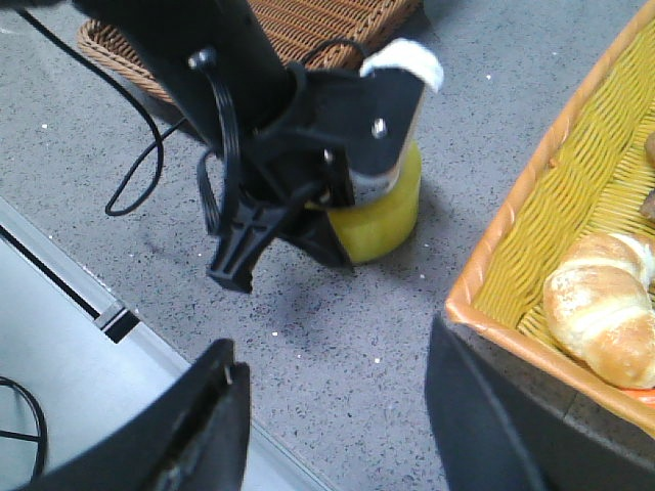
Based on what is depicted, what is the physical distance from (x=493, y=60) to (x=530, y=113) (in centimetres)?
7.9

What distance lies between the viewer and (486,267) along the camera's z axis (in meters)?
0.29

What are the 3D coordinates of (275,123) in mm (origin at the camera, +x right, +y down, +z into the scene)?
(-24, -55, 249)

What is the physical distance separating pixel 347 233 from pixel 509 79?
26.5 cm

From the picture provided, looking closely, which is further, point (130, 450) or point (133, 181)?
point (133, 181)

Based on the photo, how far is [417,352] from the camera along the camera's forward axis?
0.34m

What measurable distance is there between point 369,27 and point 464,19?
159 mm

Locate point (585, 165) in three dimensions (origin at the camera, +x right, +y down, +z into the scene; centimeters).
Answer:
(19.3, -5.0, 37.4)

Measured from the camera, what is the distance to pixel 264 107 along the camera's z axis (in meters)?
0.25

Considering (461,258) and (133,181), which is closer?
(461,258)

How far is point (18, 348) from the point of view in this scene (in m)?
1.30

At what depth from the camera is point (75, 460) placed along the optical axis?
0.07 m

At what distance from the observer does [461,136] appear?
44.4 centimetres

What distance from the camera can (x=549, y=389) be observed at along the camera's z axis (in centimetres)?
31.3

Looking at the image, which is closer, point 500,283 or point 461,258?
point 500,283

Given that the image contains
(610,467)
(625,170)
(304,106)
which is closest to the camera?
(610,467)

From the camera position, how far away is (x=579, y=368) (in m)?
0.25

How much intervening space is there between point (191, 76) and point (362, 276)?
0.20 m

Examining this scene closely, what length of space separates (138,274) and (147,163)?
121 mm

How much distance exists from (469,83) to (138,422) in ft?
1.55

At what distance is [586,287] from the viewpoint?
28.2 cm

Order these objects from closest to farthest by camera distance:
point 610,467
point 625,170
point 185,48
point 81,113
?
point 610,467
point 185,48
point 625,170
point 81,113

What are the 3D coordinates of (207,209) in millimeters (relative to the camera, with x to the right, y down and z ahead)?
(-65, -14, 280)
